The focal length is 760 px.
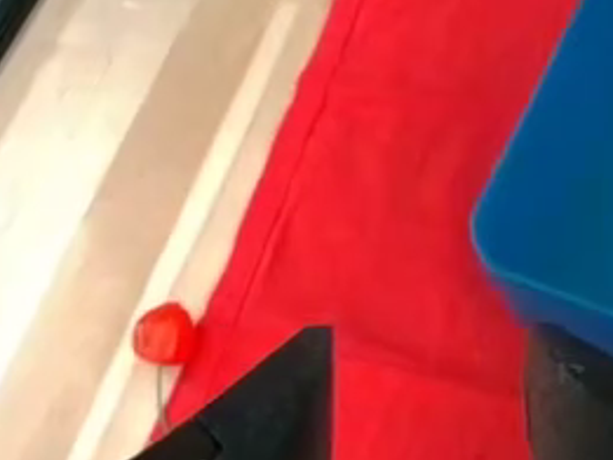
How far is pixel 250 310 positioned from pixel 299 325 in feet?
0.071

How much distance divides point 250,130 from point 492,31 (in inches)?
4.66

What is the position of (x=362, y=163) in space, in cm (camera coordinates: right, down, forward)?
(2.4, -2.8, 32.4)

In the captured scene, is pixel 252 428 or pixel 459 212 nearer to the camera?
pixel 252 428

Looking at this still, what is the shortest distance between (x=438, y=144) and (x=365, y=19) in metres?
0.082

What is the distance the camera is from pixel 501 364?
269 millimetres

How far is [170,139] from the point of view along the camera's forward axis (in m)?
0.360

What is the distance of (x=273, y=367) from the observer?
9.1 centimetres

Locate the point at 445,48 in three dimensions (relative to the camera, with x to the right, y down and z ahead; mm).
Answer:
(63, -82, 342)

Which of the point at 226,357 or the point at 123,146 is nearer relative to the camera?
the point at 226,357

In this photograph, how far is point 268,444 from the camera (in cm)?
7.3

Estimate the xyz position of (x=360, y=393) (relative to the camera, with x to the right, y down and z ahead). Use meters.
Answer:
(0.020, 0.060, 0.277)

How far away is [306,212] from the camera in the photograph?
0.320m

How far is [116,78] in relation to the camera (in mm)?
388

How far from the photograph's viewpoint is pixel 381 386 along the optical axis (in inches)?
10.87

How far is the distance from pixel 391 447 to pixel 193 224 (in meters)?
0.130

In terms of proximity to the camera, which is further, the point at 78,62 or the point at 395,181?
the point at 78,62

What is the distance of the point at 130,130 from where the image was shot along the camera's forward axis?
0.369 metres

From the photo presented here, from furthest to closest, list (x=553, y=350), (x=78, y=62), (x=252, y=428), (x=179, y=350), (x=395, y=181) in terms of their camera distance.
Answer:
(x=78, y=62)
(x=395, y=181)
(x=179, y=350)
(x=553, y=350)
(x=252, y=428)

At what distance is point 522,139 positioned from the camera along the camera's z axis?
0.241 metres

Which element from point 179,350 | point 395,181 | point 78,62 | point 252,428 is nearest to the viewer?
point 252,428

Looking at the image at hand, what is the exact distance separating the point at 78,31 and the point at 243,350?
8.42 inches

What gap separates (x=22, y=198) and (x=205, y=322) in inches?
4.84
